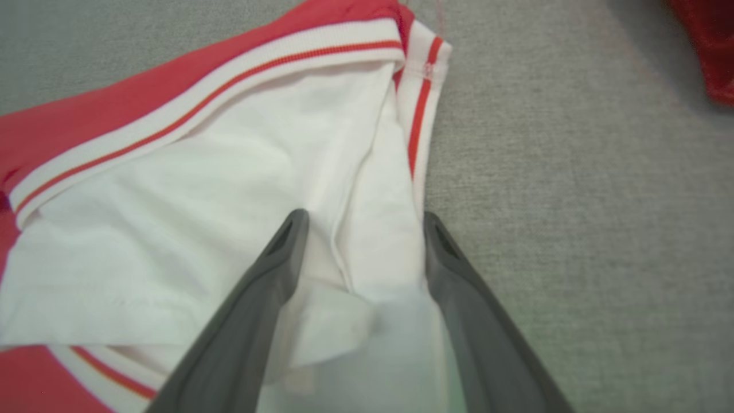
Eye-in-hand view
**Of the surface at (555, 267) and the surface at (480, 103), which lies nearer to the camera? Use a full sentence.**
In the comparison between the surface at (555, 267) and the surface at (480, 103), the closer to the camera is the surface at (555, 267).

**What's the distance from my viewpoint to the surface at (668, 187)? (Unit: cm) Use a full sentence.**
The distance between the lens and the surface at (668, 187) is 9.2 centimeters.

**Estimate the distance between the camera and the surface at (440, 220). (Unit: cm) Use a full sentence.**
The estimated depth of the surface at (440, 220) from the camera is 9.7 centimeters.

**Give the depth of the surface at (588, 78) relative to the camera. (Unit: cm) Use a full sentence.**
The range from the camera to the surface at (588, 78) is 10.9 centimeters.

